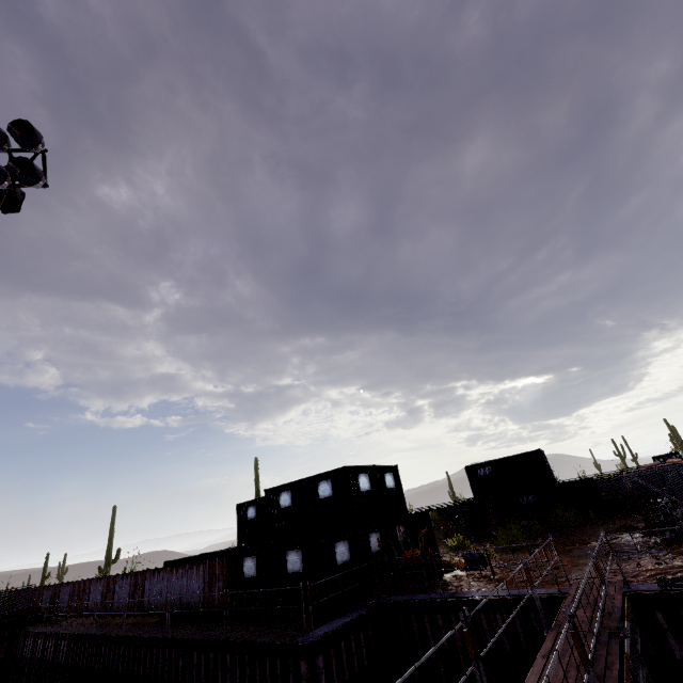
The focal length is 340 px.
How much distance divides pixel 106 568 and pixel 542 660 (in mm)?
50713

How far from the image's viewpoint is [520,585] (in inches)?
451

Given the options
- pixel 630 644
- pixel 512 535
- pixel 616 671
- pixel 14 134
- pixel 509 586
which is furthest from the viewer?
pixel 512 535

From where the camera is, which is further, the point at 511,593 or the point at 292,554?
the point at 292,554

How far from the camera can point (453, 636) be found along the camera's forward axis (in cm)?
1118

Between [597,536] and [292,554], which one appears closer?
[292,554]

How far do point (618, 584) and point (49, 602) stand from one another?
128 ft

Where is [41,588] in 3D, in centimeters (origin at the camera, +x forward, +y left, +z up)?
(2972, 2614, -2150)

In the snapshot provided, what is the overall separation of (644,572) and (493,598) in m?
4.43

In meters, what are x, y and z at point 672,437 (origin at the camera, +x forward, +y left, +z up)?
(60.91, -59.10, -17.03)

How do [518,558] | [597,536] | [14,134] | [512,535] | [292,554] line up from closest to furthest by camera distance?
1. [14,134]
2. [292,554]
3. [518,558]
4. [597,536]
5. [512,535]

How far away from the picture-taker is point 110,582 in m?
22.5

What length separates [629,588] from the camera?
9242 mm

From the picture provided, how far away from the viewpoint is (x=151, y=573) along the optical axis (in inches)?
785

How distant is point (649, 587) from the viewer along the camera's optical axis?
9.09 m

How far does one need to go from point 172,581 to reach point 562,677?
19560 mm

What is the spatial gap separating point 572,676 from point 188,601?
59.2 ft

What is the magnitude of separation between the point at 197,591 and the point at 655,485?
30351mm

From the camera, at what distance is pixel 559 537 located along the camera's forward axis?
20.2 meters

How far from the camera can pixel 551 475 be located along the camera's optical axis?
25.6 m

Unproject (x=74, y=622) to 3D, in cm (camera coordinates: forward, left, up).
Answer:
(2272, 1778, -1871)

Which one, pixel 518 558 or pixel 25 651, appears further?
pixel 25 651

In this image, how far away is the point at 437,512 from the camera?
32.7 meters
